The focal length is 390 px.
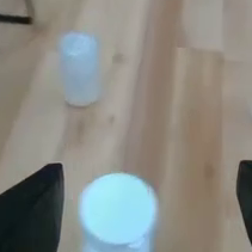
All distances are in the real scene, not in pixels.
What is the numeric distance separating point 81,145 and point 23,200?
0.24m

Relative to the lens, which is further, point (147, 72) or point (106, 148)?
point (147, 72)

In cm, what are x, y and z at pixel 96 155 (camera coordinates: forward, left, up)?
(31.7, 2.5, -2.4)

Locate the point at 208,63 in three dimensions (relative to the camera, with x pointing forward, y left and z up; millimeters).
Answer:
(384, -81, 62)

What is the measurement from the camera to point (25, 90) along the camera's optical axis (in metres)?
0.36

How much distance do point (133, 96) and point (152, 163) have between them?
72 mm

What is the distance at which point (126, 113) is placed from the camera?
344 millimetres

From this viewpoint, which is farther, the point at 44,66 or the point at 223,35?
the point at 223,35

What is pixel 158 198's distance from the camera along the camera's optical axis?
296mm

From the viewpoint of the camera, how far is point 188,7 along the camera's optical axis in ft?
1.43

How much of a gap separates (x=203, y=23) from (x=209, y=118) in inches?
5.20

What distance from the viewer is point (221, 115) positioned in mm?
346

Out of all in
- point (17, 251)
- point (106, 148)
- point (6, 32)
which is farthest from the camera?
point (6, 32)

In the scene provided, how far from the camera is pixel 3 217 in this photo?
7.2 centimetres

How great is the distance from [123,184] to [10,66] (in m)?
0.22

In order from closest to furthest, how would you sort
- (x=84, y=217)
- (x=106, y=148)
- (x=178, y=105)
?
(x=84, y=217), (x=106, y=148), (x=178, y=105)

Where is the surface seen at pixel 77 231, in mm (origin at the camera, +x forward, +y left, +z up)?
(278, 35, -75)

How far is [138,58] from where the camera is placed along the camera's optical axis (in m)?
0.39

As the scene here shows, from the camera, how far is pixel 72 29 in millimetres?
409

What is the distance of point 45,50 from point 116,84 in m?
0.08

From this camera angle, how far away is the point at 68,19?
418 millimetres

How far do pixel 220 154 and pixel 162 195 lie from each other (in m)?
0.06

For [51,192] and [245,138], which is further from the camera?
[245,138]
